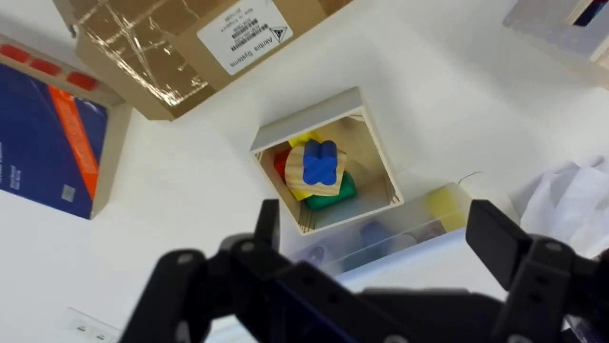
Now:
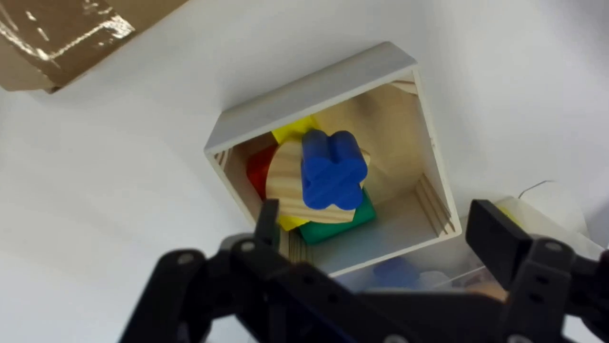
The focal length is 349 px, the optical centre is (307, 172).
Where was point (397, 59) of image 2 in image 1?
[356, 101]
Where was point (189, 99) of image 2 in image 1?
[240, 120]
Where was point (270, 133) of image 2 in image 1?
[287, 141]
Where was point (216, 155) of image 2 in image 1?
[255, 154]
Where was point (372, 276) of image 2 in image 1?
[359, 235]
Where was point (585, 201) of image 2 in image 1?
[508, 187]
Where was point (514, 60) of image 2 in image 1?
[440, 95]
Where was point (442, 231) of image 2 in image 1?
[391, 201]
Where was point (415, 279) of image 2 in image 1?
[387, 238]
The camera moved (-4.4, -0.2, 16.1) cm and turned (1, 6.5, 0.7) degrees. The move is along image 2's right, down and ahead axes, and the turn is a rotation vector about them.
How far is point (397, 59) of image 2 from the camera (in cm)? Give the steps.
In image 1: (356, 101)
Lens distortion: small
Without the rotation = (356, 101) rotated by (-1, -6.5, -0.7) degrees = (315, 108)
Shift in x = 315 - 397 = -82 px
Pixels from centre = 315 - 307 = 8 px
Depth = (focal length * move right - pixels from centre * move ahead) / shift = (349 * (-4.4) - 8 * 16.1) / (-82) = (-1535.6 - 128.8) / (-82) = -1664.4 / (-82) = 20.3 cm
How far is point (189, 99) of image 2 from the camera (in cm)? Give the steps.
In image 1: (240, 120)
Lens distortion: small
Without the rotation = (240, 120) rotated by (-1, -6.5, -0.7) degrees = (197, 126)
Shift in y = 126 - 99 = 27 px
Pixels from centre = 126 - 172 = -46 px
Depth = (focal length * move down - pixels from centre * move ahead) / shift = (349 * (-0.2) - (-46) * 16.1) / 27 = (-69.8 - (-740.6)) / 27 = 670.8 / 27 = 24.8 cm
